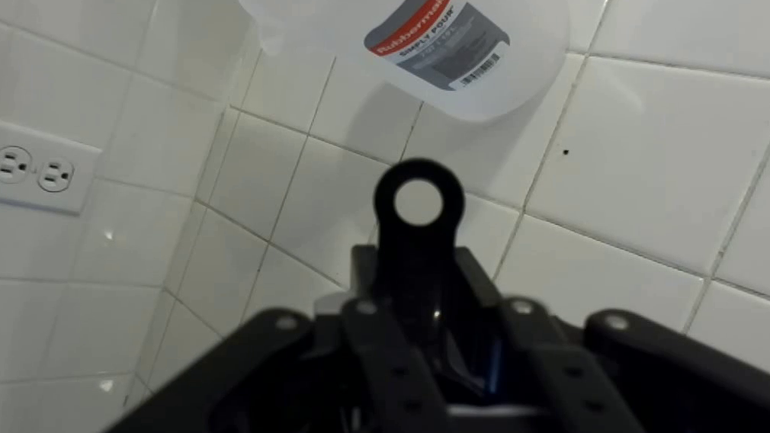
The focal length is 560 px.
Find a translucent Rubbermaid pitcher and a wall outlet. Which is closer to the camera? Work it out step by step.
Translucent Rubbermaid pitcher: at (442, 12), depth ≈ 28.2 cm
Wall outlet: at (25, 166), depth ≈ 50.5 cm
Comparison: 28.2 < 50.5
Answer: translucent Rubbermaid pitcher
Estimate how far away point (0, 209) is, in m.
0.502
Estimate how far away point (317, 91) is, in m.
0.539
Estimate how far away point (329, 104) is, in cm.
52.7
